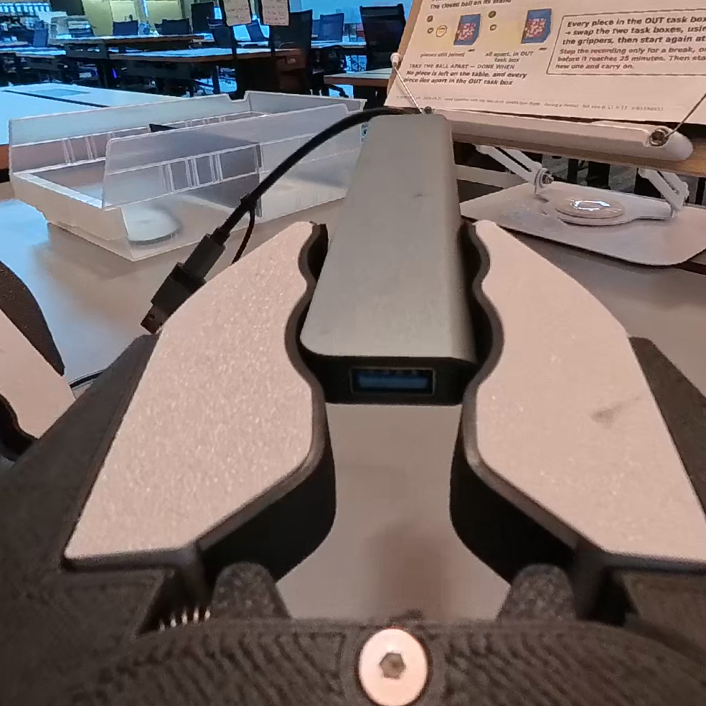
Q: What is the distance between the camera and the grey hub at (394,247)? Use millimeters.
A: 116
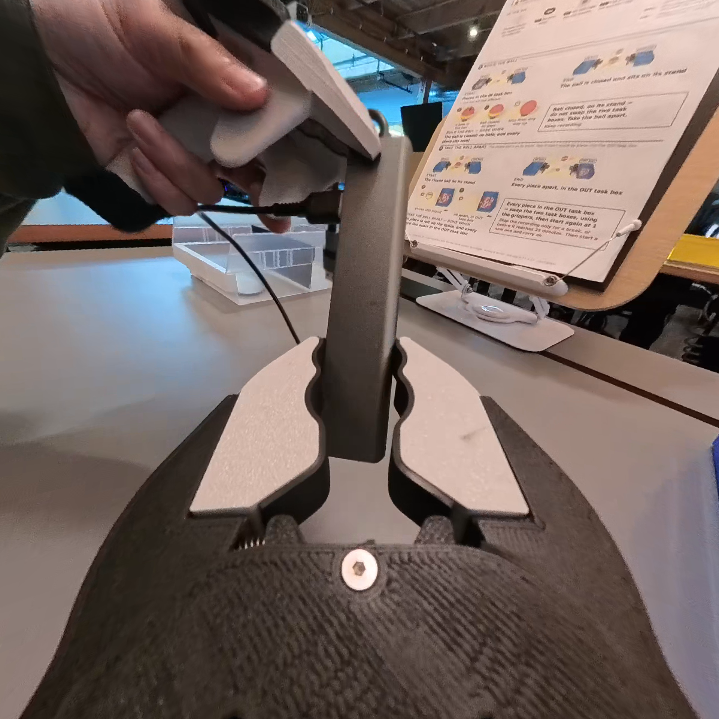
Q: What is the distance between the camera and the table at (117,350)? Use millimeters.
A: 315
